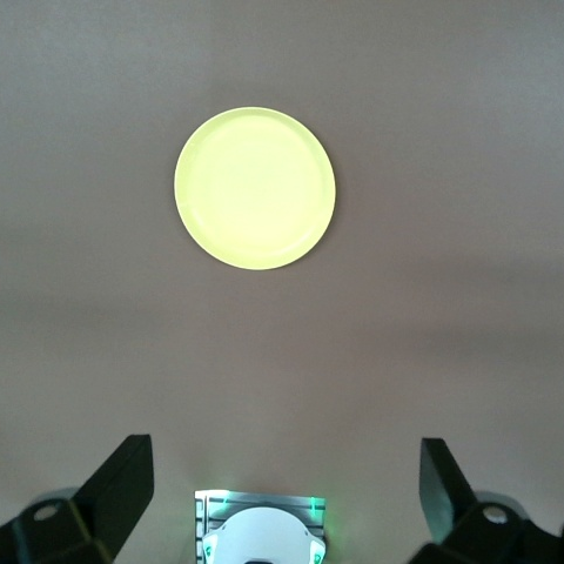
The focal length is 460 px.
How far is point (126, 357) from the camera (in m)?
0.61
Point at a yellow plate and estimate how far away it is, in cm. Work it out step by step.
Pixel: (254, 176)
Edges: (196, 130), (312, 246)
Apparent size = sqrt((312 - 196)**2 + (246 - 130)**2) = 164 px
Actual size ~ 18.5 cm
Depth = focal length * actual size / apparent size = 460 * 18.5 / 164 = 51.9 cm
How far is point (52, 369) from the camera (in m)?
0.61
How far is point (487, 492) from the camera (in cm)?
67.2
